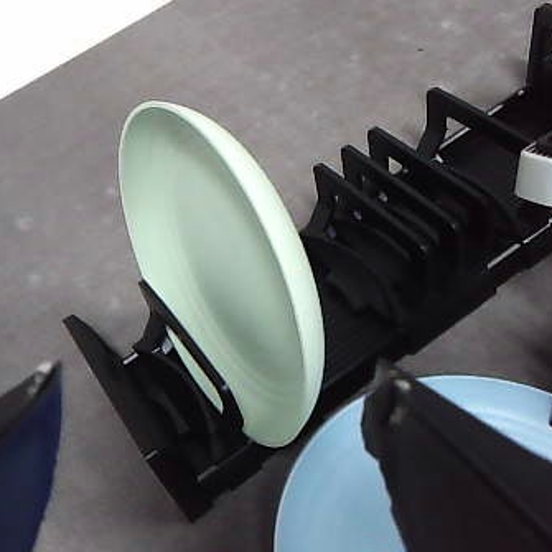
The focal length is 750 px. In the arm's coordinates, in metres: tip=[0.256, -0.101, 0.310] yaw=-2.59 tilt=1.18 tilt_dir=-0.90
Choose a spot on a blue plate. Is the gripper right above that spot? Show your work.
Blue plate: at (353, 539)
Going straight down, the gripper lands: below the image
Error right in the image: about -0.011 m
Error up in the image: about 0.104 m
Image right, in the arm's axes = (cos(yaw), sin(yaw)) = (cos(-2.59), sin(-2.59)) = (-0.852, -0.524)
Image up, in the arm's axes = (-sin(yaw), cos(yaw)) = (0.524, -0.852)
Move = error right * image right + error up * image up = -0.011 * (-0.852, -0.524) + 0.104 * (0.524, -0.852) = (0.064, -0.083) m
New position = tip + move = (0.256, -0.101) + (0.064, -0.083) = (0.320, -0.184) m
Distance to move = sqrt(0.064^2 + (-0.083)^2) = 0.105 m
Lined up (within 0.02 m)? 0.105 >= 0.02, so no
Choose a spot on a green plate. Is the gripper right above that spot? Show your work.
Green plate: at (215, 261)
Going straight down, the gripper lands: below the image
Error right in the image: about -0.061 m
Error up in the image: about 0.239 m
Image right, in the arm's axes = (cos(yaw), sin(yaw)) = (cos(-2.59), sin(-2.59)) = (-0.852, -0.524)
Image up, in the arm's axes = (-sin(yaw), cos(yaw)) = (0.524, -0.852)
Move = error right * image right + error up * image up = -0.061 * (-0.852, -0.524) + 0.239 * (0.524, -0.852) = (0.177, -0.172) m
New position = tip + move = (0.256, -0.101) + (0.177, -0.172) = (0.433, -0.273) m
Distance to move = sqrt(0.177^2 + (-0.172)^2) = 0.247 m
Lined up (within 0.02 m)? 0.247 >= 0.02, so no
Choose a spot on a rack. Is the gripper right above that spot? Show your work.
Rack: at (402, 219)
Going straight down, the gripper lands: below the image
Error right in the image: about 0.053 m
Error up in the image: about 0.255 m
Image right, in the arm's axes = (cos(yaw), sin(yaw)) = (cos(-2.59), sin(-2.59)) = (-0.852, -0.524)
Image up, in the arm's axes = (-sin(yaw), cos(yaw)) = (0.524, -0.852)
Move = error right * image right + error up * image up = 0.053 * (-0.852, -0.524) + 0.255 * (0.524, -0.852) = (0.088, -0.245) m
New position = tip + move = (0.256, -0.101) + (0.088, -0.245) = (0.344, -0.346) m
Distance to move = sqrt(0.088^2 + (-0.245)^2) = 0.260 m
Lined up (within 0.02 m)? 0.260 >= 0.02, so no
